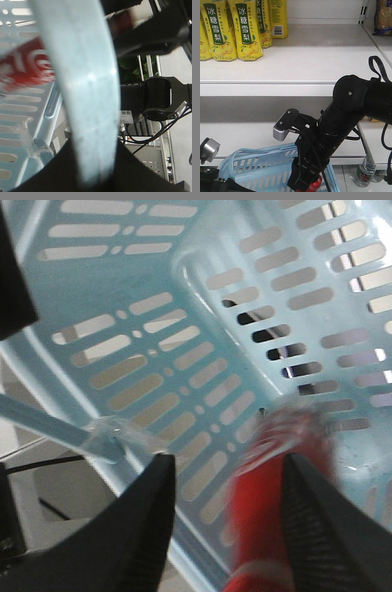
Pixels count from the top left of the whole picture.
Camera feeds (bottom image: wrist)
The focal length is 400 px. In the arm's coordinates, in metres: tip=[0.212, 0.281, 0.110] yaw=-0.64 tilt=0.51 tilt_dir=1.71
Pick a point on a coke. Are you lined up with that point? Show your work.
Coke: at (265, 510)
Going straight down, the gripper lands at: (291, 442)
Gap right in the image ≈ 0.000 m
Gap up in the image ≈ -0.019 m
Image right, in the arm's axes = (cos(yaw), sin(yaw)) = (cos(-0.64), sin(-0.64)) = (0.802, -0.597)
Image up, in the arm's axes = (-sin(yaw), cos(yaw)) = (0.597, 0.802)
Move = gap right × image right + gap up × image up = 0.000 × (0.802, -0.597) + (-0.019) × (0.597, 0.802) = (-0.011, -0.015) m
Target = tip + move = (0.212, 0.281) + (-0.011, -0.015) = (0.201, 0.266) m
Distance to move = √((-0.011)² + (-0.015)²) = 0.019 m
Lined up (within 0.02 m)? 0.019 < 0.02, so yes
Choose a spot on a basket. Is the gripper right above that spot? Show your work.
Basket: at (132, 298)
Going straight down, the gripper lands at: (291, 442)
Gap right in the image ≈ -0.141 m
Gap up in the image ≈ 0.093 m
Image right, in the arm's axes = (cos(yaw), sin(yaw)) = (cos(-0.64), sin(-0.64)) = (0.802, -0.597)
Image up, in the arm's axes = (-sin(yaw), cos(yaw)) = (0.597, 0.802)
Move = gap right × image right + gap up × image up = -0.141 × (0.802, -0.597) + 0.093 × (0.597, 0.802) = (-0.058, 0.159) m
Target = tip + move = (0.212, 0.281) + (-0.058, 0.159) = (0.154, 0.440) m
Distance to move = √((-0.058)² + 0.159²) = 0.169 m
Lined up (within 0.02 m)? 0.169 ≥ 0.02, so no
